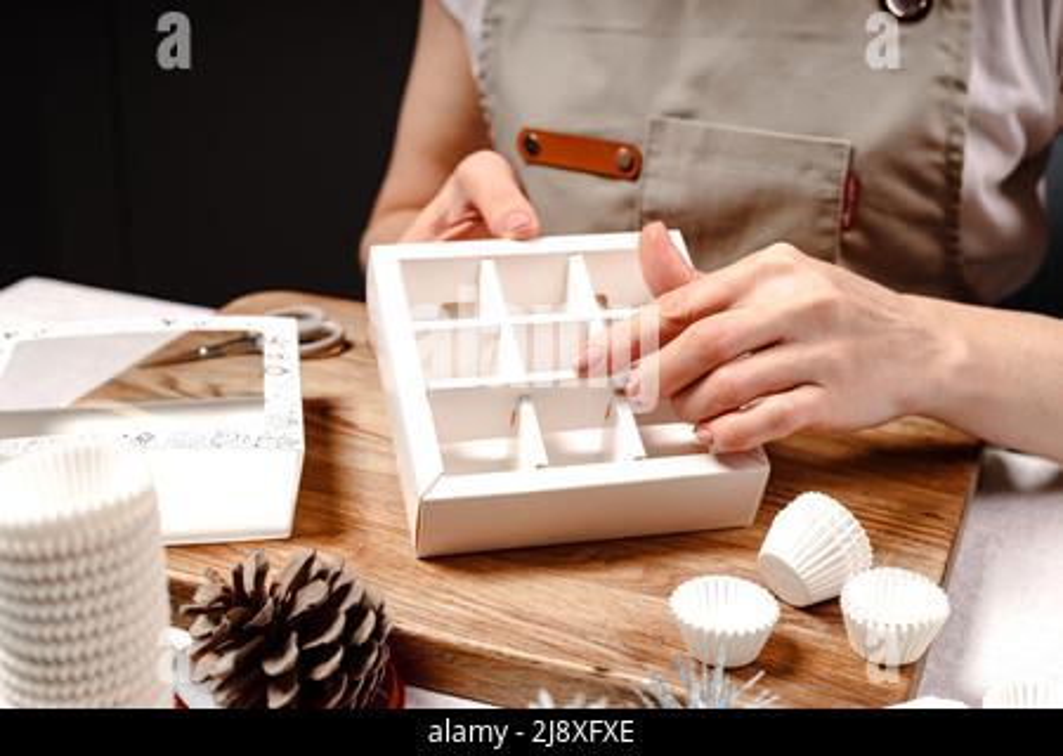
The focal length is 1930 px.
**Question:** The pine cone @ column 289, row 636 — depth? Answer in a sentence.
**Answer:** Measured from the camera, the pine cone @ column 289, row 636 is 708 mm away.

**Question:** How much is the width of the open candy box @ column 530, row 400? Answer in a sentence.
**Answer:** The real-world width of the open candy box @ column 530, row 400 is close to 177 mm.

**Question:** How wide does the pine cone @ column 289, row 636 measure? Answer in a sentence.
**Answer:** The pine cone @ column 289, row 636 has a width of 71 mm.

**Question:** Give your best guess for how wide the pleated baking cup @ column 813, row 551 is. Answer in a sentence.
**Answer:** Measured across, the pleated baking cup @ column 813, row 551 comes to 45 mm.

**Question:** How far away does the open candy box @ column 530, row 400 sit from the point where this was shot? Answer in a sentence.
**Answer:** From the viewpoint of this photo, the open candy box @ column 530, row 400 is 832 mm away.

